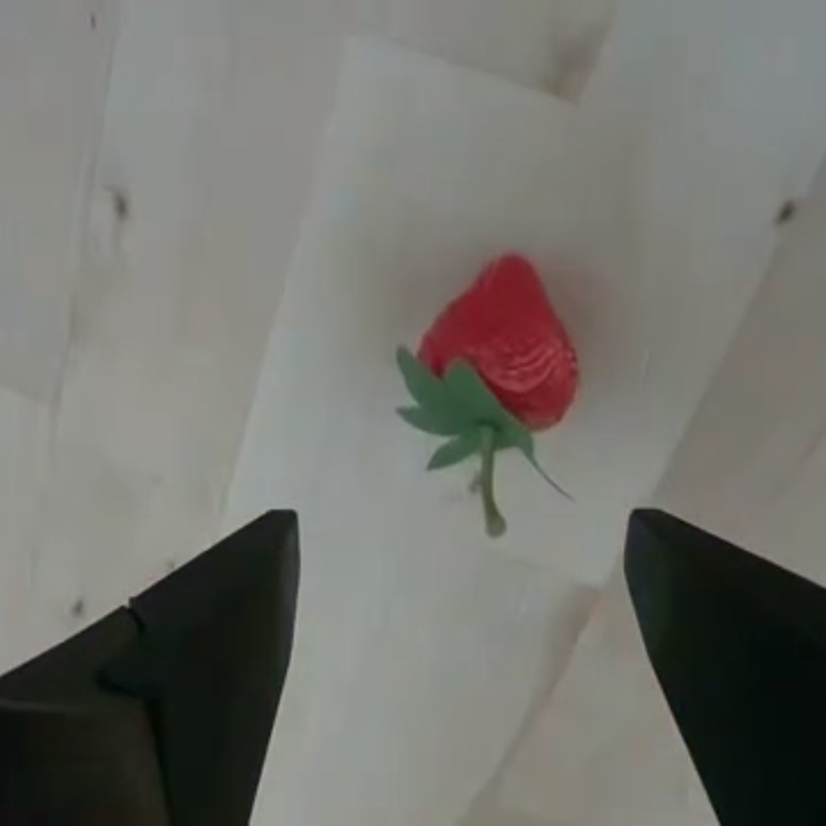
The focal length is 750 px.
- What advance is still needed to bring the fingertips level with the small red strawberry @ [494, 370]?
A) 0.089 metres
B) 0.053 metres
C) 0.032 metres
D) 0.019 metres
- C)
